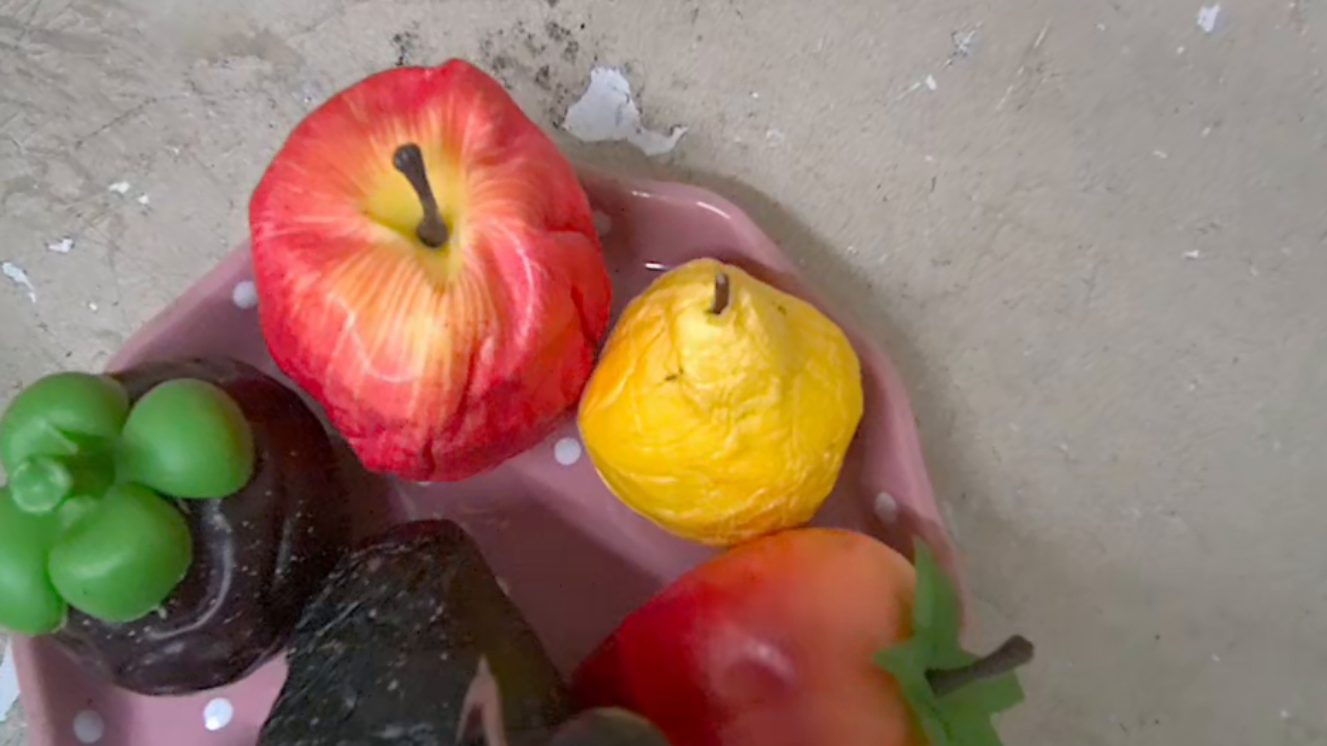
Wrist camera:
Q: Suppose someone exchanges the positions of the apple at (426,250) and the yellow lemon; where would the yellow lemon sit relative to the apple in the photo, left or right?
A: left
Q: If the arms must not cross, with one working from the image's left and the other from its right, which object goes to the left arm, the yellow lemon or the apple?
A: the apple
